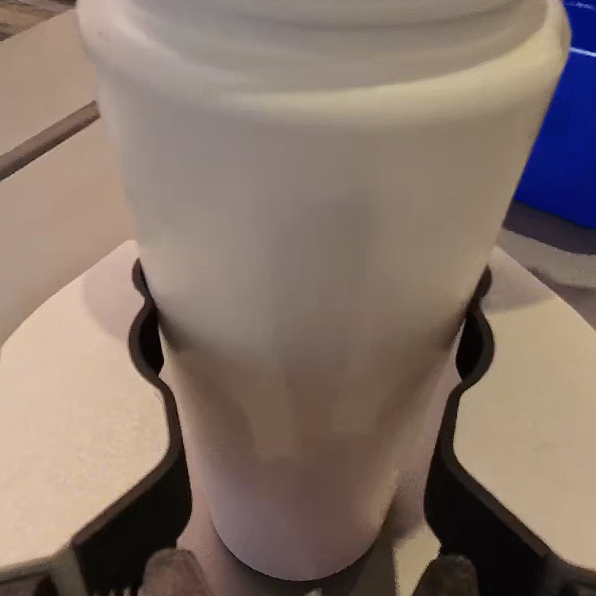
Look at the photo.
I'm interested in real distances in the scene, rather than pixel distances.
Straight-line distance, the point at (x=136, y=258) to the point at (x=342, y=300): 0.056 m.
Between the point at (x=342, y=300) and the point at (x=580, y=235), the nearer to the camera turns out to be the point at (x=342, y=300).
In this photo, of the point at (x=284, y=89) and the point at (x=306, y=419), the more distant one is the point at (x=306, y=419).
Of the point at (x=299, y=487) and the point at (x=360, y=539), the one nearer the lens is the point at (x=299, y=487).
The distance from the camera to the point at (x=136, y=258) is 0.116 m.
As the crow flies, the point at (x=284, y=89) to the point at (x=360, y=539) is 0.141 m.
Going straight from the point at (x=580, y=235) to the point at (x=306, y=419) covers 0.270 m.
